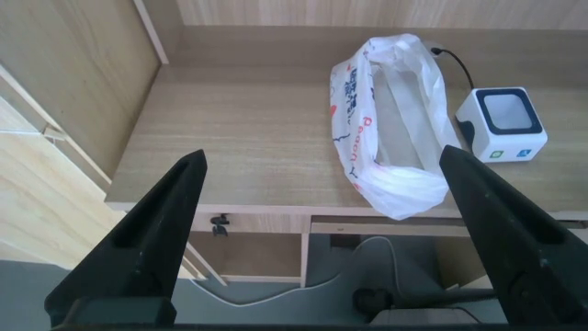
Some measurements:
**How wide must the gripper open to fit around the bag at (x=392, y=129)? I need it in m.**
0.186

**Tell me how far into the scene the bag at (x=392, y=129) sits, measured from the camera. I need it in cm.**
52.2

